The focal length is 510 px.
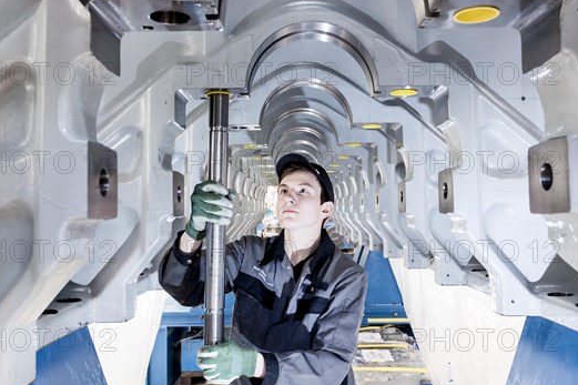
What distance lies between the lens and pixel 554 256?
1801 millimetres

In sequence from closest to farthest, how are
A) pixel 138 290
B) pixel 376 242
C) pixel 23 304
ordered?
pixel 23 304, pixel 138 290, pixel 376 242

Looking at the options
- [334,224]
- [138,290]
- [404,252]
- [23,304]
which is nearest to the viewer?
[23,304]

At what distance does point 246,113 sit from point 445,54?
961 mm

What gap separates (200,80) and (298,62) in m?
1.04

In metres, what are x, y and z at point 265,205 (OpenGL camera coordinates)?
(-0.50, -0.29, -10.86)

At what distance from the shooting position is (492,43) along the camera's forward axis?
1781 millimetres

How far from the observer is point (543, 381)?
163 cm

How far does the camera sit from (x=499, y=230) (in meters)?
1.81

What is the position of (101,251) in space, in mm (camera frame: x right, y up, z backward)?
(-705, -221, -1917)

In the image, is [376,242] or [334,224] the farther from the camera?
[334,224]

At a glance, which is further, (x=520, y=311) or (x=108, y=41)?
(x=520, y=311)

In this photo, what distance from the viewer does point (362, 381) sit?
3984 mm

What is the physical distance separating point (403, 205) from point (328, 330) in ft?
4.14

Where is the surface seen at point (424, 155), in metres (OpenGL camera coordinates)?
(0.70, 0.19, -2.62)

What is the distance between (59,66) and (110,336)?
76.1 inches

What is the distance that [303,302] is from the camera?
1.80 m

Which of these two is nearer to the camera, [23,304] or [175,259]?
[23,304]

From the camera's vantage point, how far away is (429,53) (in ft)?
5.35

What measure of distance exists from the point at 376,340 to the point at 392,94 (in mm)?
3455

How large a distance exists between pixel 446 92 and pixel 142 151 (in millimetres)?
1134

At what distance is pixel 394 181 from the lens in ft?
11.1

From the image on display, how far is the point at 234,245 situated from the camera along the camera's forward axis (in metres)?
2.04
